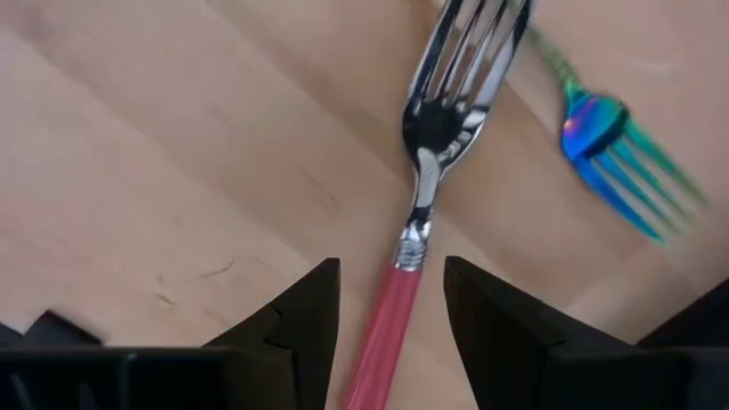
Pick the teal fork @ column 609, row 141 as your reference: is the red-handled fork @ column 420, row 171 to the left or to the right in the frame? left
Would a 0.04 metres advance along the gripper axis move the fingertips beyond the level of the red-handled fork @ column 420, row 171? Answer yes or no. yes
